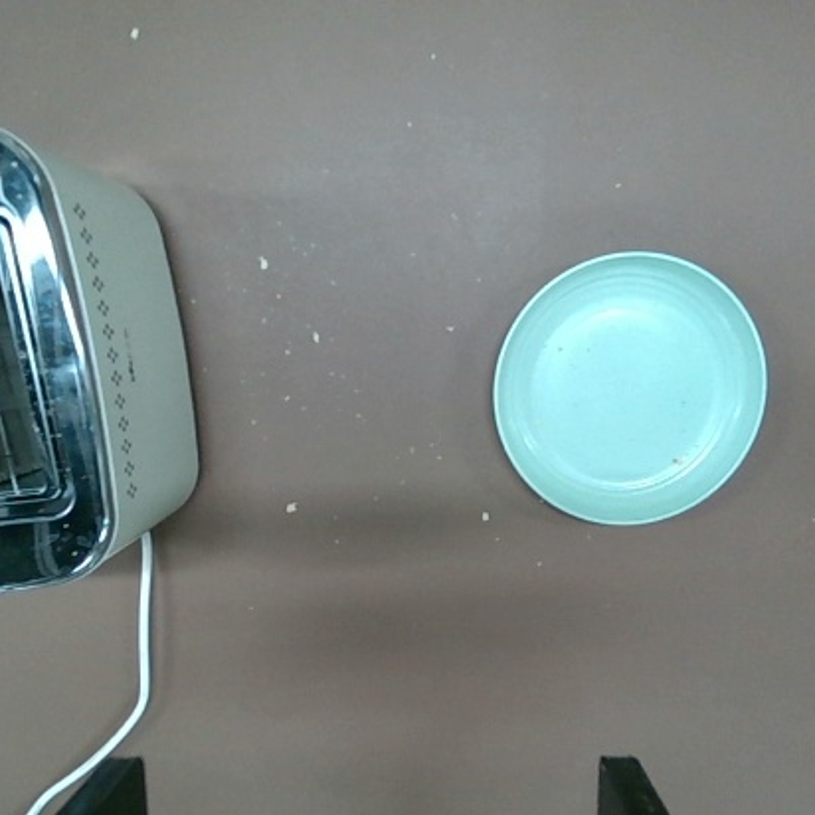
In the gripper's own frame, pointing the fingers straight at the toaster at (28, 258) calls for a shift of 19.1 centimeters to the left and 15.7 centimeters up.
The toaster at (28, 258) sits 34.2 centimeters from the gripper's fingertips.
